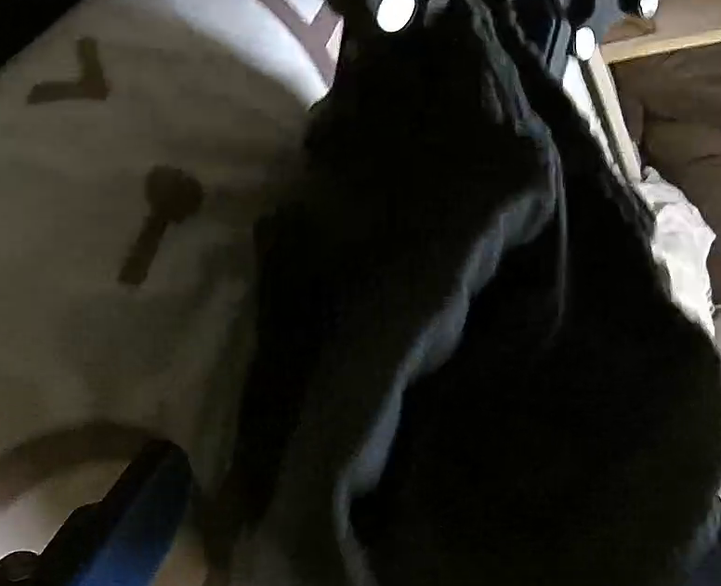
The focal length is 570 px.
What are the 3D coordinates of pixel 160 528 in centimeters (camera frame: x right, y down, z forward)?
(-3.9, 4.6, 10.0)

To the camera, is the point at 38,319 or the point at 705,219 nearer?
the point at 38,319

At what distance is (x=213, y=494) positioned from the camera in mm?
153

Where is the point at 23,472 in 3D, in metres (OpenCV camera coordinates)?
(-0.076, 0.040, 0.108)

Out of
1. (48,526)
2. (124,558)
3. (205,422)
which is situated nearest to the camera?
(124,558)

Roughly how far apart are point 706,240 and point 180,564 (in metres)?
0.99

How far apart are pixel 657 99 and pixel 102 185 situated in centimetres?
82.9

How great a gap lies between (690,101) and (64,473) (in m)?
0.89

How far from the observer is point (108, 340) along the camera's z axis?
13.3cm

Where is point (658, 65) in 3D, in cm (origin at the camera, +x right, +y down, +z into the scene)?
(41.8, -32.5, 69.1)

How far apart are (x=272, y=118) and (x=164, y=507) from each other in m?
0.14

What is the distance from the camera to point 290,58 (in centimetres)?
19.9

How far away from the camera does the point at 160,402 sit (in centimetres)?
14.4

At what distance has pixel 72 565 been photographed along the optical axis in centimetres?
7.3

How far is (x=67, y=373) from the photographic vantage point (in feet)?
0.40

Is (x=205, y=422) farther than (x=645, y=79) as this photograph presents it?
No

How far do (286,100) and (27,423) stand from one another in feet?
0.45

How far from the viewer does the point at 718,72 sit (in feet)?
2.17

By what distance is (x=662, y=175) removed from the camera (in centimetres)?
85.0

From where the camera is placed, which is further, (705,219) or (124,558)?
(705,219)

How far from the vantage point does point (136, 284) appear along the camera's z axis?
14.2 cm

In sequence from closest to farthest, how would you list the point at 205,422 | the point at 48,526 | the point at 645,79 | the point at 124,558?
the point at 124,558 → the point at 48,526 → the point at 205,422 → the point at 645,79

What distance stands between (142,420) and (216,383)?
28mm
